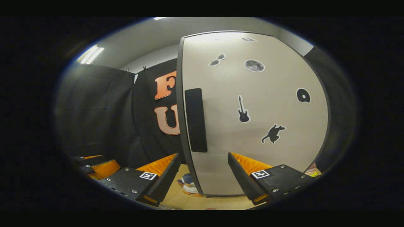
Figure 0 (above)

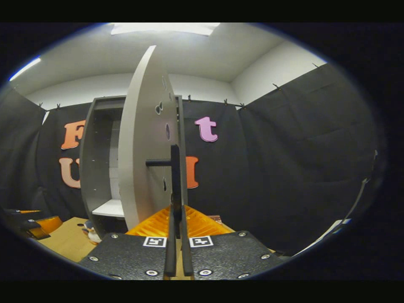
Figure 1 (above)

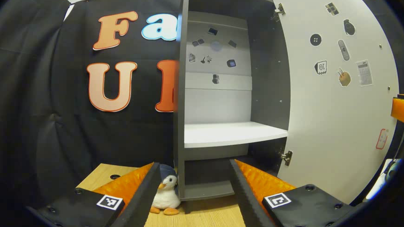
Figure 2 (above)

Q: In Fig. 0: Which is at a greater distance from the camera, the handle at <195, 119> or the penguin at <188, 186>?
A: the penguin
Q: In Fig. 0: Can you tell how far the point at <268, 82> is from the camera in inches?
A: 6.2 inches
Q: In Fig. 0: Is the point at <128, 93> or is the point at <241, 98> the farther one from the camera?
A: the point at <128, 93>
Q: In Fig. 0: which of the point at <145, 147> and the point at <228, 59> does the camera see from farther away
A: the point at <145, 147>
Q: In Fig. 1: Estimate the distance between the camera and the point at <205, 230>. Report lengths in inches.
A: 3.0 inches
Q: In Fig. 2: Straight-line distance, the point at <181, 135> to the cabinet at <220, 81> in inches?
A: 16.0 inches
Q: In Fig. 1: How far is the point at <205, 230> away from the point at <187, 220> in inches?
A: 0.9 inches
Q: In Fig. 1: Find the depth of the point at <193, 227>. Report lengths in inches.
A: 3.2 inches
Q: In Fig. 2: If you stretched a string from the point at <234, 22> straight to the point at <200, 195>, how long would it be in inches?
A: 34.5 inches
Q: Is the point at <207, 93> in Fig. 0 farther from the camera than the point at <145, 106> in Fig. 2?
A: no
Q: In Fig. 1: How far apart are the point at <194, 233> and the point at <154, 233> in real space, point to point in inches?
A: 1.1 inches
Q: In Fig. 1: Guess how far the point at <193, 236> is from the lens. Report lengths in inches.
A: 2.7 inches
